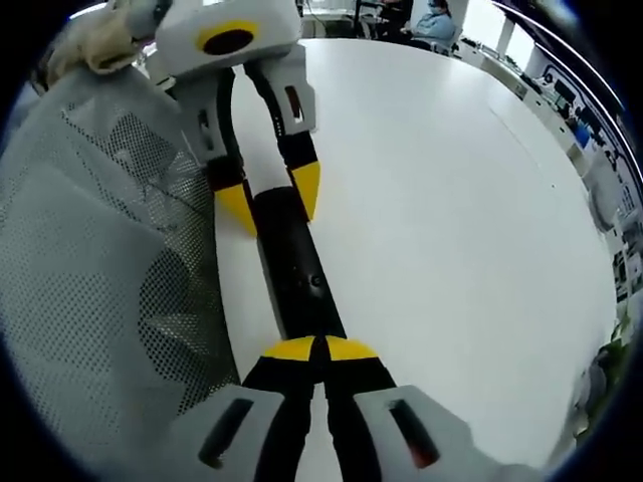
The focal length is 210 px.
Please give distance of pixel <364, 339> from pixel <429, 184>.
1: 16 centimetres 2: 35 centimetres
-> 1: 16 centimetres
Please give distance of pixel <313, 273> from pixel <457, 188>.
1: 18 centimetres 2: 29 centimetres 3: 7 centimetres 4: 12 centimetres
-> 1: 18 centimetres
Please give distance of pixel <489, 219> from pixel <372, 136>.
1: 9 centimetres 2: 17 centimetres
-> 2: 17 centimetres
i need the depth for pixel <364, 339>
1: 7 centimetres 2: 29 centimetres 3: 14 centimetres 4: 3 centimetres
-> 3: 14 centimetres
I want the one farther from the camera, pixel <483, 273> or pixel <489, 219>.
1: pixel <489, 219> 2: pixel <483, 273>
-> 1: pixel <489, 219>
